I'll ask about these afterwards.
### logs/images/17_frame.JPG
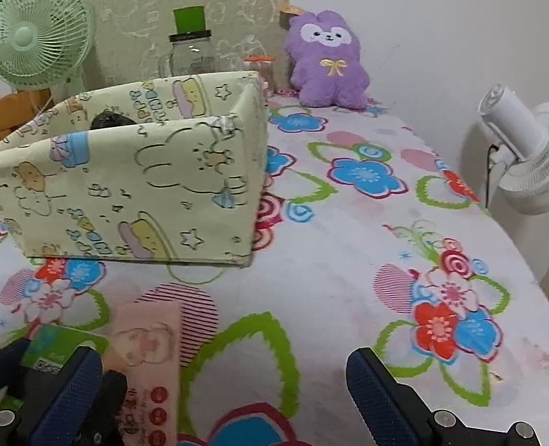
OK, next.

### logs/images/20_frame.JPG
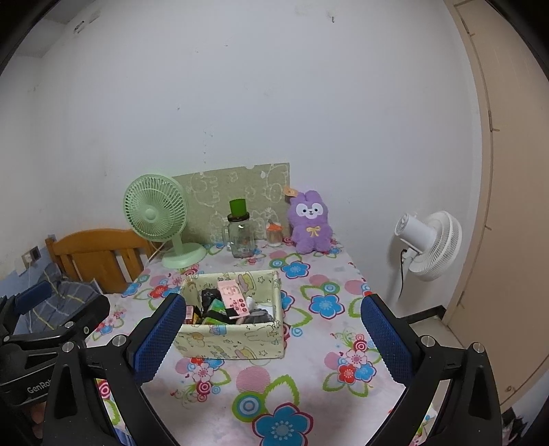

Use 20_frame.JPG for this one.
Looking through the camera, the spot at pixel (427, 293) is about 39 inches away.
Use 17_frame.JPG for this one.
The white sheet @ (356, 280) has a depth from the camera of 8 inches.
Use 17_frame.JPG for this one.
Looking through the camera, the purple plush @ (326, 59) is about 19 inches away.
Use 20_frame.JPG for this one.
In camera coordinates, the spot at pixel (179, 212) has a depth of 22 inches.
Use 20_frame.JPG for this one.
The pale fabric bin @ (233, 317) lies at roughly 14 inches from the camera.
